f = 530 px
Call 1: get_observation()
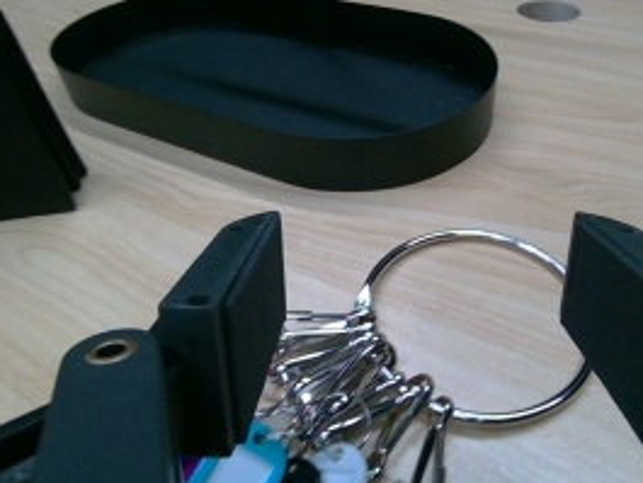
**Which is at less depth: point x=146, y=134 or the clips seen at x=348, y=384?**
the clips seen at x=348, y=384

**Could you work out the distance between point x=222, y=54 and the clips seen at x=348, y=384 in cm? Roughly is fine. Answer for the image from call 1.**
30 cm

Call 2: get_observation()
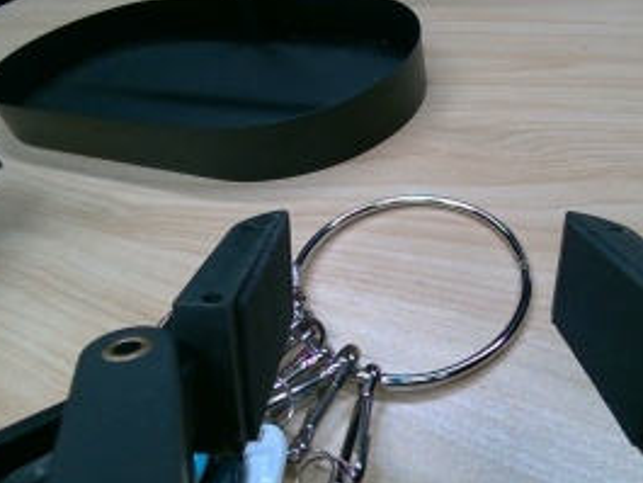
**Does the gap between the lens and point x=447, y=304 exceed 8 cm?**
yes

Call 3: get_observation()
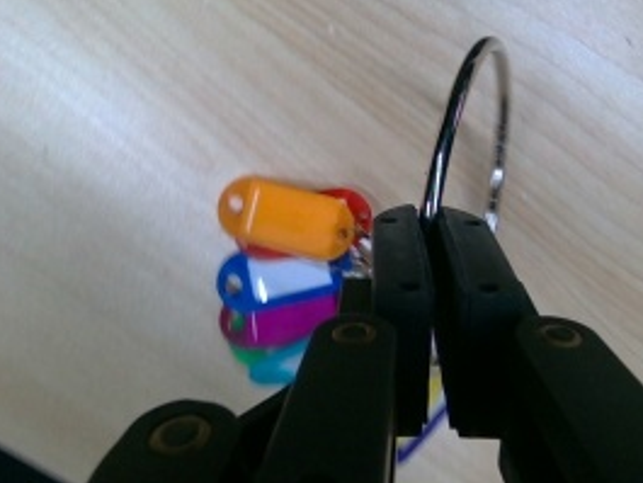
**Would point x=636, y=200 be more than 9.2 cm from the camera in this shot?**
yes

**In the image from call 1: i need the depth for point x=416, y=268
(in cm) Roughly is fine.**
21 cm

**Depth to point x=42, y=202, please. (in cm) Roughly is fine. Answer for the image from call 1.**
26 cm

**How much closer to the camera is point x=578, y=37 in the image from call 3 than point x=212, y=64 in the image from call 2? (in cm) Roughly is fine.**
20 cm

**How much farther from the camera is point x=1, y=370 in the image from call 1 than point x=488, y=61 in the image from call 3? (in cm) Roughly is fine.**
3 cm

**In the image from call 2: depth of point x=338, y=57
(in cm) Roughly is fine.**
33 cm

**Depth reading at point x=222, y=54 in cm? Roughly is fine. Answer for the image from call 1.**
39 cm

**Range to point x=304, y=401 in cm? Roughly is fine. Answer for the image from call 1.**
16 cm

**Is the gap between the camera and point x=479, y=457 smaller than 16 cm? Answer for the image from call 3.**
no

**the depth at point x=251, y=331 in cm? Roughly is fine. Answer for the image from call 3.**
19 cm

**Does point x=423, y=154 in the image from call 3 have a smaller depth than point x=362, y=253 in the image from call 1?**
yes

